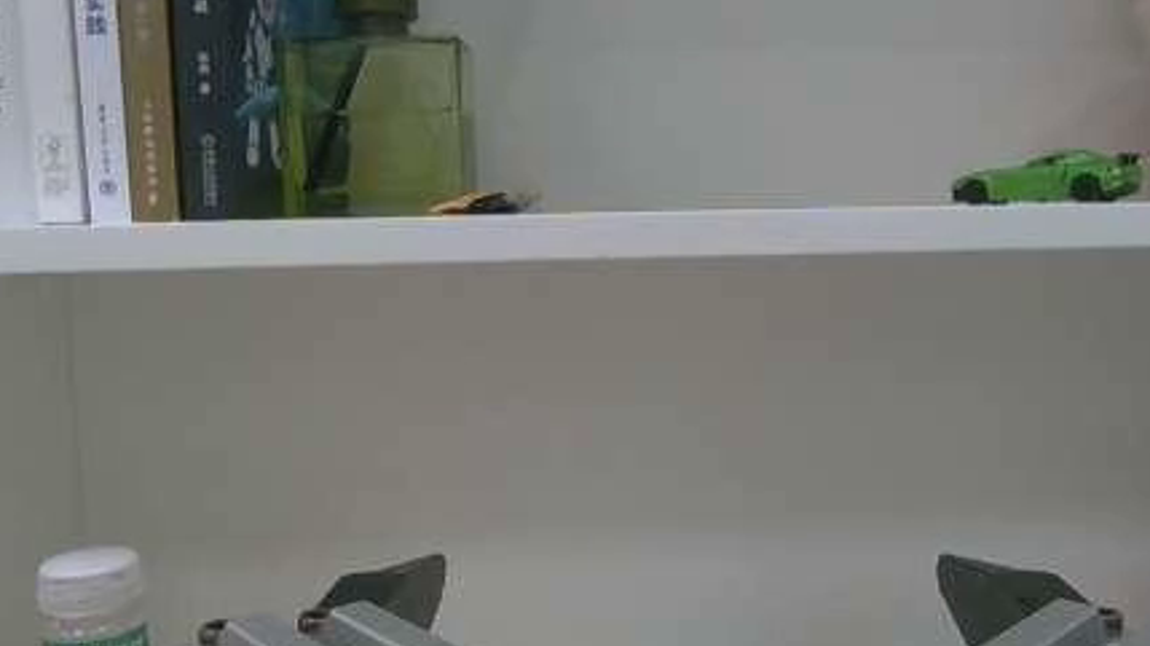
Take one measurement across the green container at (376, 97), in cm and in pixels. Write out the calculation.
Real span ≈ 8.9 cm
Edges: (283, 101), (465, 94)
Apparent span = √((465 − 283)² + (101 − 94)²) = 182 px
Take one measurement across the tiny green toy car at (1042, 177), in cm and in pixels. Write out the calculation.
Real span ≈ 7.9 cm
Edges: (957, 179), (1142, 175)
Apparent span = √((1142 − 957)² + (179 − 175)²) = 185 px
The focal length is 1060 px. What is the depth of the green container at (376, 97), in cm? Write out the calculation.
Depth = focal length × real span ÷ apparent span = 1060 × 8.9 ÷ 182 = 51.8 cm
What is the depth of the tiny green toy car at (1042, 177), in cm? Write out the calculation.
Depth = focal length × real span ÷ apparent span = 1060 × 7.9 ÷ 185 = 45.3 cm
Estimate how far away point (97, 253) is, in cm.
40.4
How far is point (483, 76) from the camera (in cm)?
64.2
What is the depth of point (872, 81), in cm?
65.7
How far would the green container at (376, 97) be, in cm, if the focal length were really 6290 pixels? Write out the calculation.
Depth = focal length × real span ÷ apparent span = 6290 × 8.9 ÷ 182 = 307.6 cm
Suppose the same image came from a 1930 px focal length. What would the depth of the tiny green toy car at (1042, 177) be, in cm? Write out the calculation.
Depth = focal length × real span ÷ apparent span = 1930 × 7.9 ÷ 185 = 82.4 cm
